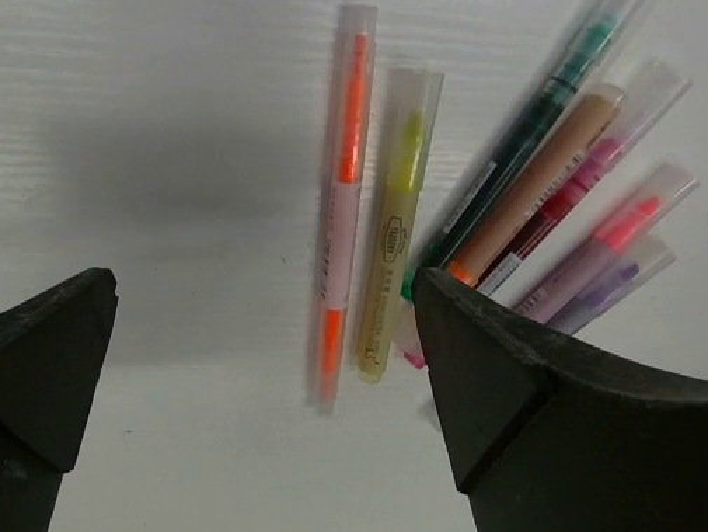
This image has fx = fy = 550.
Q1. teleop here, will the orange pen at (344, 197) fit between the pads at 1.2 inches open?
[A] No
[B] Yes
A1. [B]

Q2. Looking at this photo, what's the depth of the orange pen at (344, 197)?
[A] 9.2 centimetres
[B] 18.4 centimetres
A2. [B]

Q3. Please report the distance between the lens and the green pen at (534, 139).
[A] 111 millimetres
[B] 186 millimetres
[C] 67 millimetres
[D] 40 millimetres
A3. [B]

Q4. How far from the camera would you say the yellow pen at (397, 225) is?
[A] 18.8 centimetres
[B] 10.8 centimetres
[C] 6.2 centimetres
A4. [A]

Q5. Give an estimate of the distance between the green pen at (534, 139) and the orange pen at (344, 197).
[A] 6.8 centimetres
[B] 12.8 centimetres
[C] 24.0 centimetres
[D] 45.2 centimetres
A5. [A]

